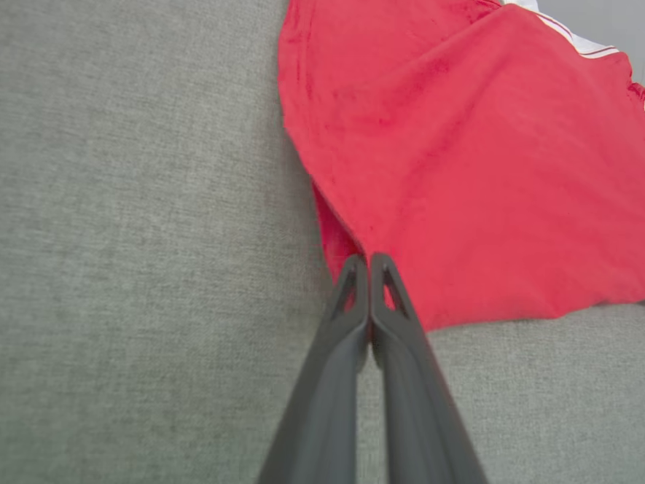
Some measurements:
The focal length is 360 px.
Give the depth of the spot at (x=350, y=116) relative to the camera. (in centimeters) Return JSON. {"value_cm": 19}
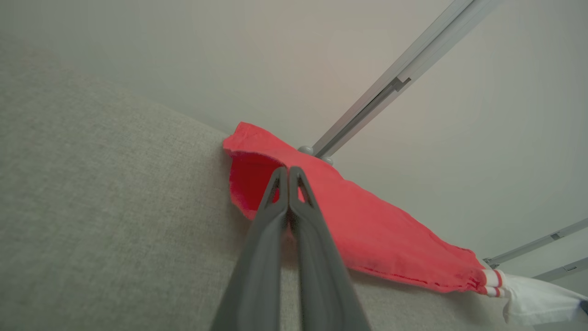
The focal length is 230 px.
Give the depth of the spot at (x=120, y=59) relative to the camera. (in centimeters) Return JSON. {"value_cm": 43}
